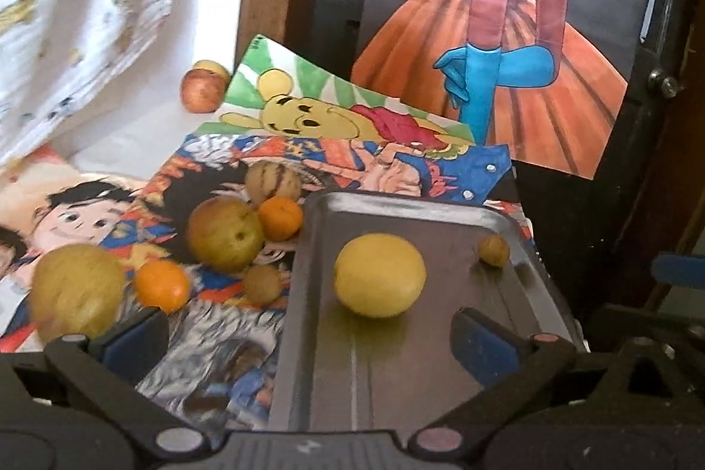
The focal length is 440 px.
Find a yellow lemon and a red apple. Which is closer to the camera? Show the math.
Yellow lemon: at (379, 275), depth ≈ 26.8 cm
Red apple: at (202, 89), depth ≈ 56.7 cm
Compare the depths: 26.8 < 56.7
Closer: yellow lemon
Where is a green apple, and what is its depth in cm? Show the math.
Position in the image: (225, 235)
Edge pixels: (190, 216), (260, 250)
Apparent size = sqrt((260 - 190)^2 + (250 - 216)^2) = 78 px
True size ≈ 5.3 cm
Depth = focal length * true size / apparent size = 440 * 5.3 / 78 = 29.9 cm
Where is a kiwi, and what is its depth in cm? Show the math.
Position in the image: (262, 283)
Edge pixels: (262, 264), (262, 307)
Apparent size = 307 - 264 = 43 px
True size ≈ 2.8 cm
Depth = focal length * true size / apparent size = 440 * 2.8 / 43 = 28.7 cm
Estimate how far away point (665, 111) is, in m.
0.747
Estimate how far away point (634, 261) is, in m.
0.805
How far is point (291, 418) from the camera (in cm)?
19.8
